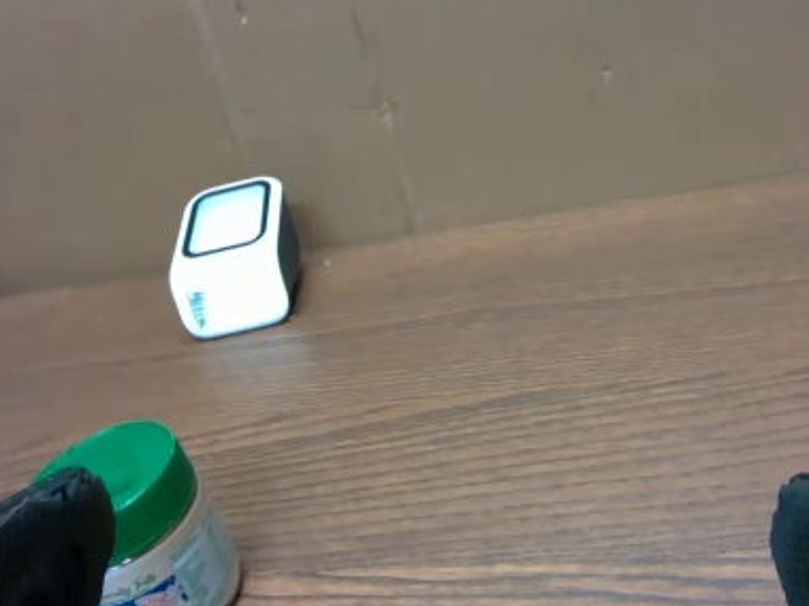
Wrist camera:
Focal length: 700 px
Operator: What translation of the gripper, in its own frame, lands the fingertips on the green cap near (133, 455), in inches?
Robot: You'd move 5.3 inches left, 5.1 inches down and 6.2 inches forward.
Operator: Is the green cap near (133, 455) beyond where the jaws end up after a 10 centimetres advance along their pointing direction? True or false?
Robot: true
